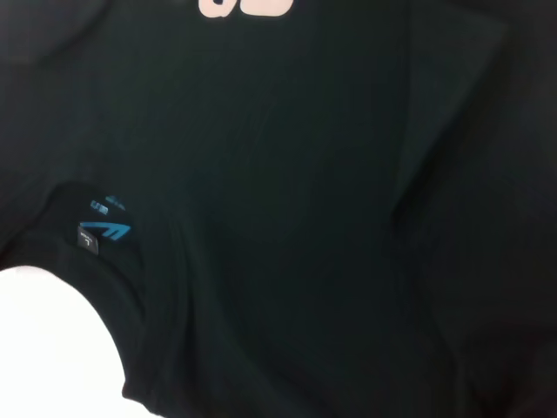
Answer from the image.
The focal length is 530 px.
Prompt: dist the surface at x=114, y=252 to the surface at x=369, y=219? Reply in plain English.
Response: The estimated distance from the surface at x=369, y=219 to the surface at x=114, y=252 is 16.0 centimeters.

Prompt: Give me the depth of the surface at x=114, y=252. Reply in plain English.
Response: The camera sees the surface at x=114, y=252 at a depth of 30.9 centimeters.

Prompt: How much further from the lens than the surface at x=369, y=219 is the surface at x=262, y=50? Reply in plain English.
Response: In this image, the surface at x=262, y=50 is behind the surface at x=369, y=219 by roughly 5.2 centimeters.

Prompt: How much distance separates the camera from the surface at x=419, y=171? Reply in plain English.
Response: The estimated depth of the surface at x=419, y=171 from the camera is 21.7 centimeters.

